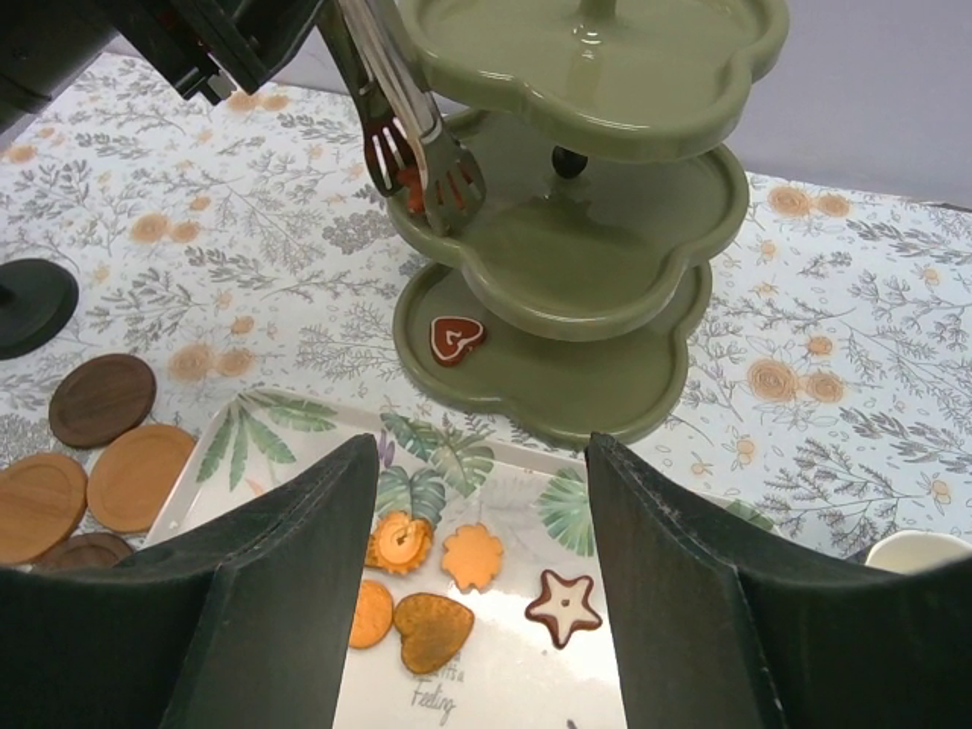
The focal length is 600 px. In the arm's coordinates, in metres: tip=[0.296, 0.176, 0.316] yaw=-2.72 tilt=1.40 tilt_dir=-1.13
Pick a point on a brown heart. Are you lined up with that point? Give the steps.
Brown heart: pixel (433, 623)
Spot straight below the gripper: (518, 618)
Offset right in the image ≈ -0.056 m
Offset up in the image ≈ -0.005 m
Image right, in the arm's axes = (cos(yaw), sin(yaw)) = (cos(-2.72), sin(-2.72)) = (-0.912, -0.409)
Image up, in the arm's axes = (-sin(yaw), cos(yaw)) = (0.409, -0.912)
Move = offset right * image right + offset up * image up = -0.056 * (-0.912, -0.409) + (-0.005) * (0.409, -0.912) = (0.049, 0.027) m
Target = tip + move = (0.296, 0.176) + (0.049, 0.027) = (0.345, 0.203) m
Length of the move = sqrt(0.049^2 + 0.027^2) = 0.056 m
Lined up (within 0.02 m)? 0.056 >= 0.02, so no
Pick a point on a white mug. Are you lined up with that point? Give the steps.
White mug: pixel (908, 553)
Spot straight below the gripper: (518, 618)
Offset right in the image ≈ 0.211 m
Offset up in the image ≈ 0.017 m
Image right, in the arm's axes = (cos(yaw), sin(yaw)) = (cos(-2.72), sin(-2.72)) = (-0.912, -0.409)
Image up, in the arm's axes = (-sin(yaw), cos(yaw)) = (0.409, -0.912)
Move = offset right * image right + offset up * image up = 0.211 * (-0.912, -0.409) + 0.017 * (0.409, -0.912) = (-0.185, -0.102) m
Target = tip + move = (0.296, 0.176) + (-0.185, -0.102) = (0.111, 0.074) m
Length of the move = sqrt((-0.185)^2 + (-0.102)^2) = 0.211 m
Lined up (within 0.02 m)? 0.211 >= 0.02, so no
